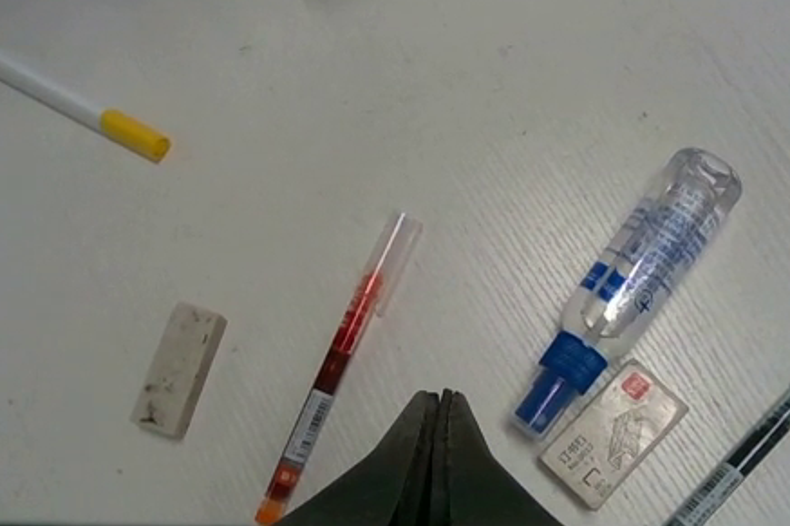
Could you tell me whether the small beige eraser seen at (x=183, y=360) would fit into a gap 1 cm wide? No
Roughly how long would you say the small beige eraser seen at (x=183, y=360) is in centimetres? Approx. 5.4 cm
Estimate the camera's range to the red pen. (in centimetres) Approx. 30.6 cm
